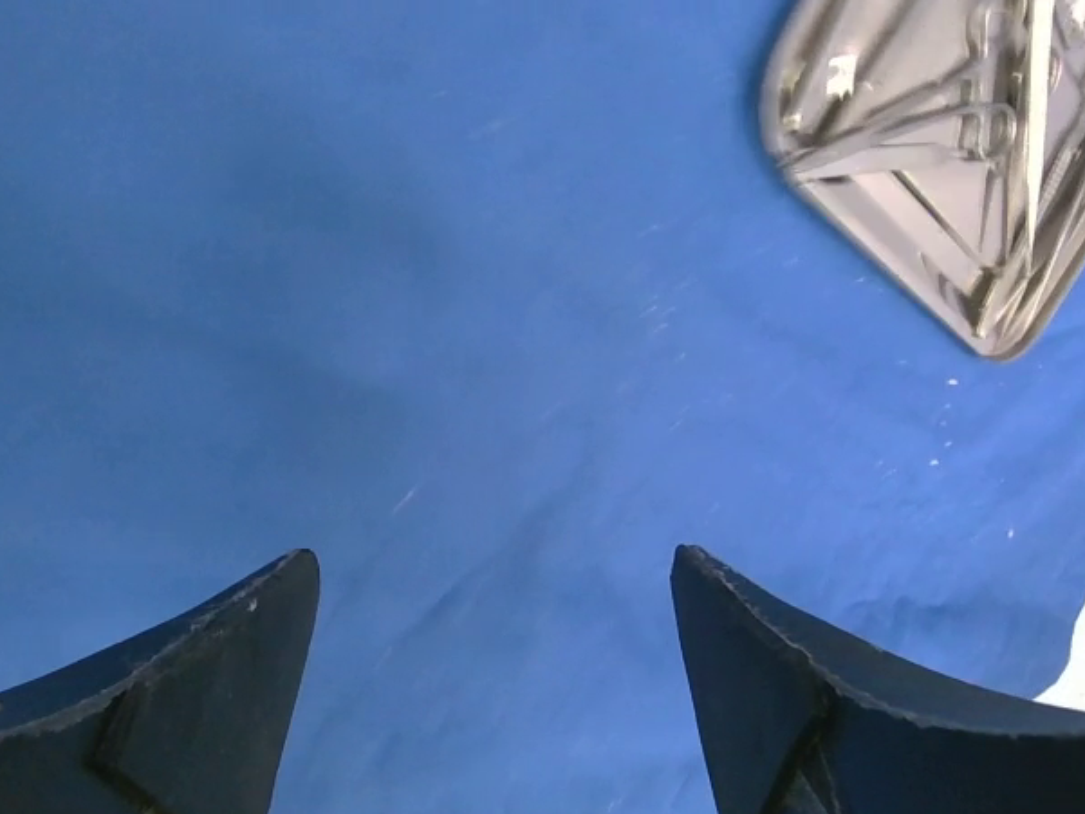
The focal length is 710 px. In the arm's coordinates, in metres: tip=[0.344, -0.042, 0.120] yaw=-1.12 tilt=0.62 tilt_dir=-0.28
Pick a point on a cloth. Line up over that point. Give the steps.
Cloth: at (398, 325)
Spot straight below the gripper: (370, 400)
Error right in the picture ≈ 0.011 m
Error up in the picture ≈ 0.025 m
Picture right, in the arm's axes = (cos(yaw), sin(yaw)) = (cos(-1.12), sin(-1.12)) = (0.436, -0.900)
Picture up, in the arm's axes = (-sin(yaw), cos(yaw)) = (0.900, 0.436)
Move = error right * picture right + error up * picture up = 0.011 * (0.436, -0.900) + 0.025 * (0.900, 0.436) = (0.027, 0.001) m
Target = tip + move = (0.344, -0.042) + (0.027, 0.001) = (0.371, -0.041) m
Length of the move = sqrt(0.027^2 + 0.001^2) = 0.027 m
Lined up already (within 0.02 m)? 0.027 >= 0.02, so no
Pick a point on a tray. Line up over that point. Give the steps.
Tray: at (957, 163)
Spot straight below the gripper: (370, 400)
Error right in the picture ≈ 0.268 m
Error up in the picture ≈ 0.076 m
Picture right, in the arm's axes = (cos(yaw), sin(yaw)) = (cos(-1.12), sin(-1.12)) = (0.436, -0.900)
Picture up, in the arm's axes = (-sin(yaw), cos(yaw)) = (0.900, 0.436)
Move = error right * picture right + error up * picture up = 0.268 * (0.436, -0.900) + 0.076 * (0.900, 0.436) = (0.185, -0.208) m
Target = tip + move = (0.344, -0.042) + (0.185, -0.208) = (0.529, -0.250) m
Length of the move = sqrt(0.185^2 + (-0.208)^2) = 0.278 m
Lined up already (within 0.02 m)? 0.278 >= 0.02, so no
